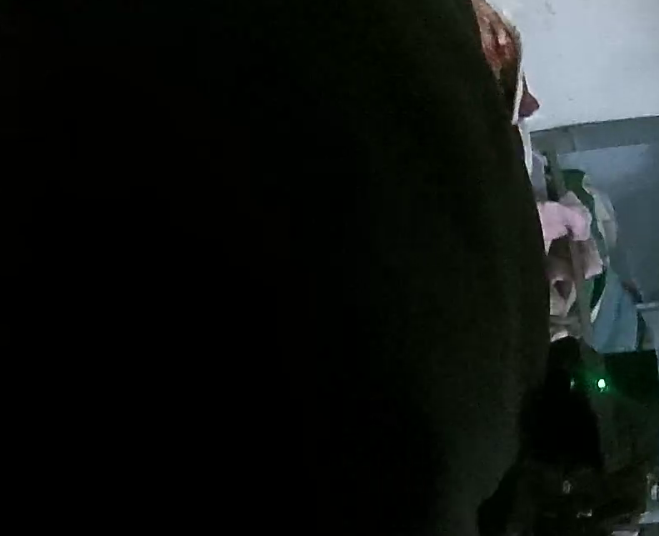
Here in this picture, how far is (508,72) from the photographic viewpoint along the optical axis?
0.866 m

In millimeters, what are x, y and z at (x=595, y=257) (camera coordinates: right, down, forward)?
(640, -57, 1112)

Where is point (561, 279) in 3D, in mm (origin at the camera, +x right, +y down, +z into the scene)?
(552, 2, 1125)

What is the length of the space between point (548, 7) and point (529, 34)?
8.3 centimetres

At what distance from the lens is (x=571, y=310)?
3.608ft

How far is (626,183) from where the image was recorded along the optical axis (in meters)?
1.165

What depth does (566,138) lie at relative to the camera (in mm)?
1191

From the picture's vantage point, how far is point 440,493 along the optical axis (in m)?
0.085

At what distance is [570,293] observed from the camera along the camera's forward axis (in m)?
1.110

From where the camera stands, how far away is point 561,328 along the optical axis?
1.074m

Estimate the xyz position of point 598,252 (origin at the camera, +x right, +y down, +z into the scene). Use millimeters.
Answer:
(654, -70, 1118)

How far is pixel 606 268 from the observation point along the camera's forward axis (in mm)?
1197

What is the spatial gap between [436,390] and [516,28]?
978 mm

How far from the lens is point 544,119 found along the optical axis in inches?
45.58
